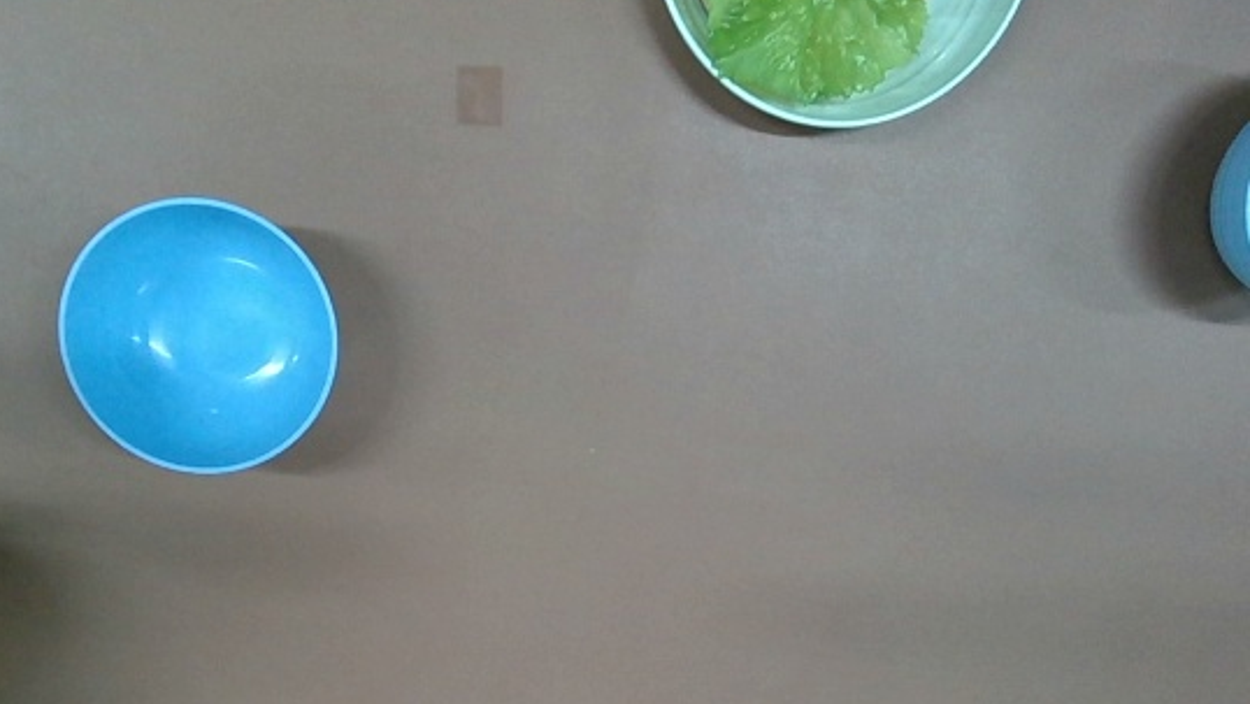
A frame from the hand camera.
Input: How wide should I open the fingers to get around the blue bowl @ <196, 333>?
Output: approximately 13.7 cm
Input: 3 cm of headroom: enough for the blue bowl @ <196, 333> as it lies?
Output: no
